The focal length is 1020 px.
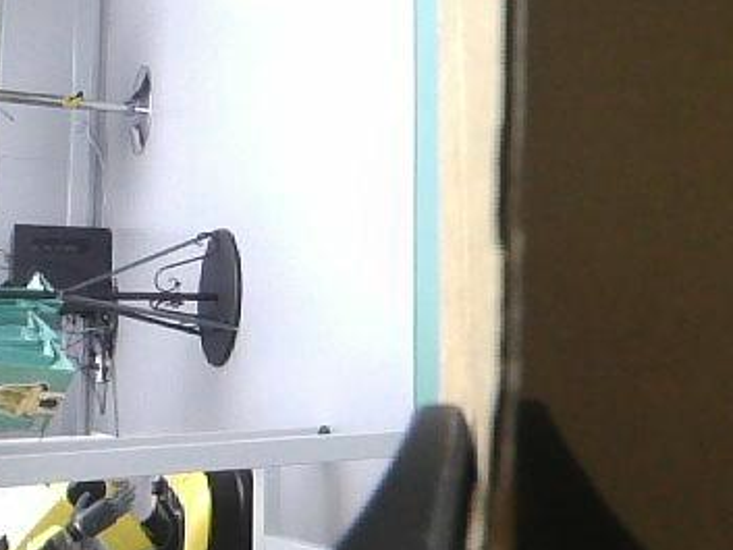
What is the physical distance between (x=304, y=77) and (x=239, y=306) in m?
0.688

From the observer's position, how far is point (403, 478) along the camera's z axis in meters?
0.099

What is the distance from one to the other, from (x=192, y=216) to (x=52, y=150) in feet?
2.998

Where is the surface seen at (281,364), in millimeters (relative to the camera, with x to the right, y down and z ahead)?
(-211, 223, 2643)

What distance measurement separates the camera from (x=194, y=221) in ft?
10.850

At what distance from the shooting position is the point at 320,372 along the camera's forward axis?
2.443 metres

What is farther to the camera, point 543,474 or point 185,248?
point 185,248

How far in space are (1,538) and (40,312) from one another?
527 mm

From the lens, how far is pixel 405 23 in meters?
2.165

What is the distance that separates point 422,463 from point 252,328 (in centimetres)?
274.6

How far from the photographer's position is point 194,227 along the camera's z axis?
3.305 meters

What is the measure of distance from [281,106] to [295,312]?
56.3 cm

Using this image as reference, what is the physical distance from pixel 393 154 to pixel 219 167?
1071 mm

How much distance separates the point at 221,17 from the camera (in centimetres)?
318.8

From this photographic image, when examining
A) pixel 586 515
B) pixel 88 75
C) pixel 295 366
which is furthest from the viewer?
pixel 88 75

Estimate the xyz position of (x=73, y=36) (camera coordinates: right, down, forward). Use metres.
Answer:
(-1.106, -0.916, 4.021)

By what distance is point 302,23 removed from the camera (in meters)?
2.644

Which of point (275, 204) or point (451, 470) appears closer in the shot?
point (451, 470)

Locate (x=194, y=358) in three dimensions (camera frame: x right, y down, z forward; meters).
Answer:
(-0.520, 0.250, 3.237)

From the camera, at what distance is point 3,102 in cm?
387.3

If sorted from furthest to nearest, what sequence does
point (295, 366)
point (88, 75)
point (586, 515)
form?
point (88, 75) → point (295, 366) → point (586, 515)

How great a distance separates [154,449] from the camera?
151.5cm
